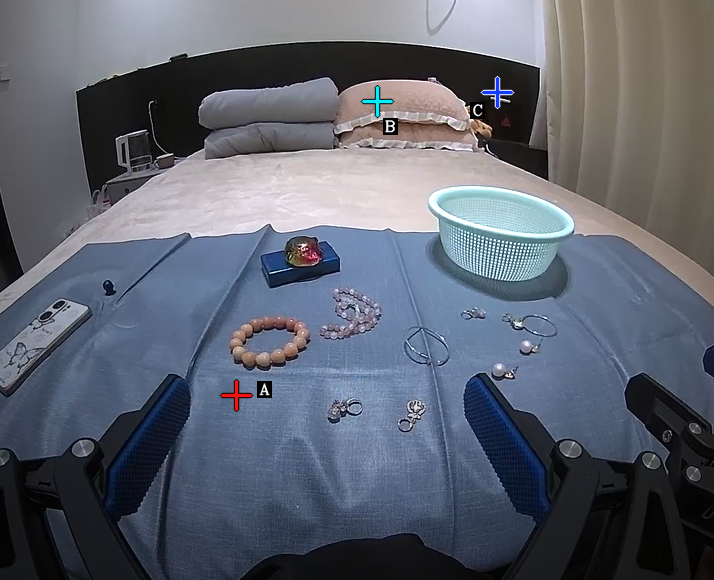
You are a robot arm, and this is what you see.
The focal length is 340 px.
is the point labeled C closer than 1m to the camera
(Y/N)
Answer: N
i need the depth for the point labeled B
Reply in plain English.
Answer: It's 1.349m away.
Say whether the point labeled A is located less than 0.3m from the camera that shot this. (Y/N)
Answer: Y
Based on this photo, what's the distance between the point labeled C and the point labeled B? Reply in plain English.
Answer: Somewhere around 0.855m.
